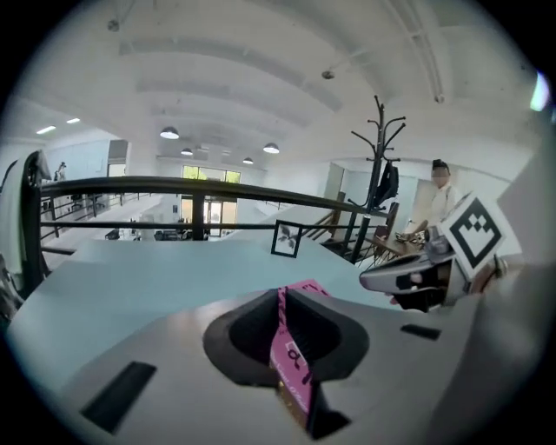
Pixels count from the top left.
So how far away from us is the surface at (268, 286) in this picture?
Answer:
0.36 m
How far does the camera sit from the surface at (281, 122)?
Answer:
3.98 m
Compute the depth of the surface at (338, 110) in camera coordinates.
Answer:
2.92 m
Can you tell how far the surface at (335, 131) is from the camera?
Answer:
3.14 m
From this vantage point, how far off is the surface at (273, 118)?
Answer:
3.81 m
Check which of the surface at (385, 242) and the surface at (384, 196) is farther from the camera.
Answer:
the surface at (385, 242)
